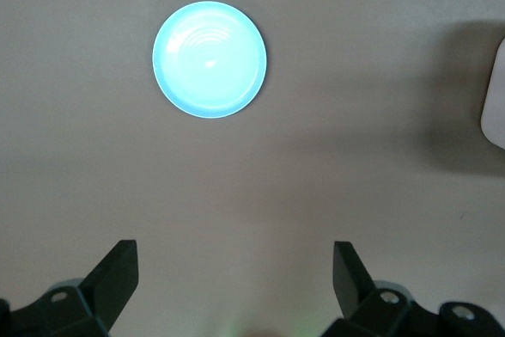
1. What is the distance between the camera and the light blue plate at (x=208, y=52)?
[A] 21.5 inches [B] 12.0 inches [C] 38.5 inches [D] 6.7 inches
[A] 21.5 inches
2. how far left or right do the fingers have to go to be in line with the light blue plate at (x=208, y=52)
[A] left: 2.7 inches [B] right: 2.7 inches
[A] left: 2.7 inches
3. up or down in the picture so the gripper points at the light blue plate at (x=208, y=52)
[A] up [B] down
[A] up
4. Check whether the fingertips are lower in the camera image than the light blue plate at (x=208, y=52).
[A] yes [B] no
[A] yes
